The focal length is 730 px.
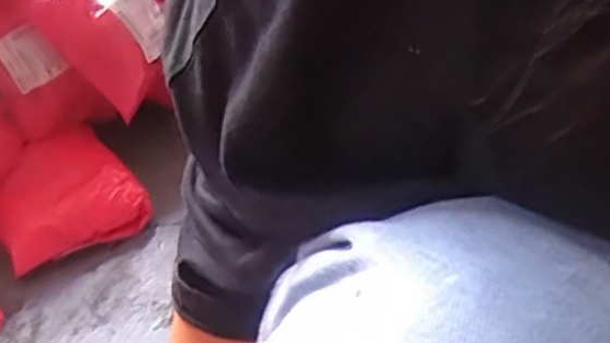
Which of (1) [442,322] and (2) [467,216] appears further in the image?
(2) [467,216]

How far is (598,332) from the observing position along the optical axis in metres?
0.161

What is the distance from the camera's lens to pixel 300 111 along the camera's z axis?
228 millimetres

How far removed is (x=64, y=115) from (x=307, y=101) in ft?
2.633

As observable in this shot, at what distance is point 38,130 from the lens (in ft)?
3.056

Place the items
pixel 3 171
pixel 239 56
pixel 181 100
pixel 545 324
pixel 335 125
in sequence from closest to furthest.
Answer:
pixel 545 324
pixel 335 125
pixel 239 56
pixel 181 100
pixel 3 171

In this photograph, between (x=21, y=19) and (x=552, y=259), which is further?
(x=21, y=19)

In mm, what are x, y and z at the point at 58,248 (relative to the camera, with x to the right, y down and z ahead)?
(-278, 86, 801)

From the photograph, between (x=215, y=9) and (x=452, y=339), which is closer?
(x=452, y=339)

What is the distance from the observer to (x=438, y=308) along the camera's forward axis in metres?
0.169

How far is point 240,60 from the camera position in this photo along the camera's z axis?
0.829 feet

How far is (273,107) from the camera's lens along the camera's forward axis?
0.762 ft

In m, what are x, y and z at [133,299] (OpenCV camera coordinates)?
(-0.185, 0.138, 0.769)

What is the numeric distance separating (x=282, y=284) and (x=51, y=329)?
55.1cm

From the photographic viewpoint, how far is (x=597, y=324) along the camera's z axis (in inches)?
6.39

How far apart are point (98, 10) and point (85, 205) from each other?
278 mm

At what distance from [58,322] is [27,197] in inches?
8.21

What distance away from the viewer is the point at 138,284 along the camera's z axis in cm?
79.1

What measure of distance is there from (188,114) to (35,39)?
28.31 inches

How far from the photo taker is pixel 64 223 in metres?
0.808

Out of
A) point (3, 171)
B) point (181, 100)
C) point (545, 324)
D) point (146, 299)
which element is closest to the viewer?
point (545, 324)

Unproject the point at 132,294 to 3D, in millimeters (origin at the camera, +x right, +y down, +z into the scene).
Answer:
(-188, 133, 776)
